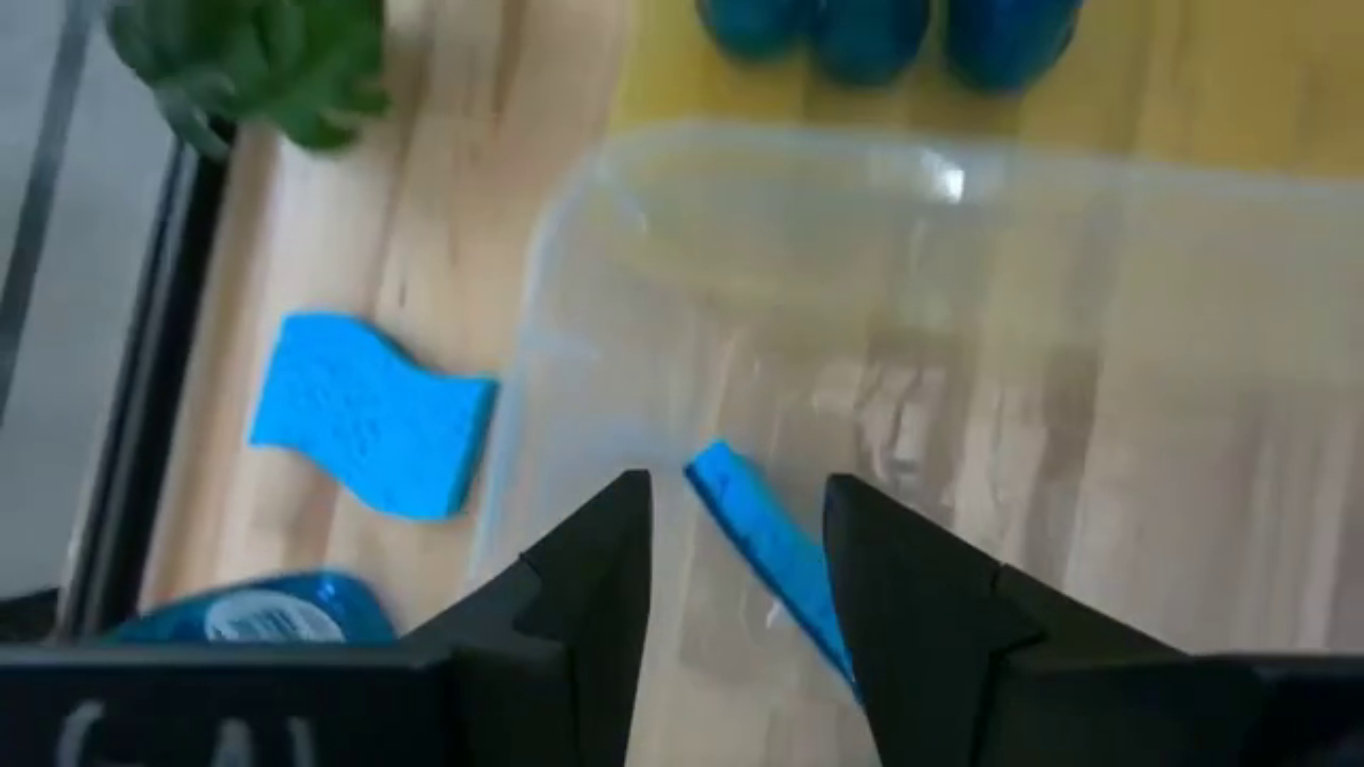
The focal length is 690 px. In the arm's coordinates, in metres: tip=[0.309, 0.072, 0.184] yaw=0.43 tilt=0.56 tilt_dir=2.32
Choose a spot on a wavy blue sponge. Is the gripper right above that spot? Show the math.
Wavy blue sponge: pixel (772, 559)
Spot straight below the gripper: (789, 512)
Offset right in the picture ≈ -0.005 m
Offset up in the picture ≈ -0.014 m
Picture right, in the arm's axes = (cos(yaw), sin(yaw)) = (cos(0.43), sin(0.43)) = (0.909, 0.417)
Picture up, in the arm's axes = (-sin(yaw), cos(yaw)) = (-0.417, 0.909)
Move = offset right × picture right + offset up × picture up = -0.005 × (0.909, 0.417) + (-0.014) × (-0.417, 0.909) = (0.001, -0.015) m
Goal = tip + move = (0.309, 0.072) + (0.001, -0.015) = (0.310, 0.057) m
Length of the move = √(0.001² + (-0.015)²) = 0.015 m
Lined up (within 0.02 m)? 0.015 < 0.02, so yes
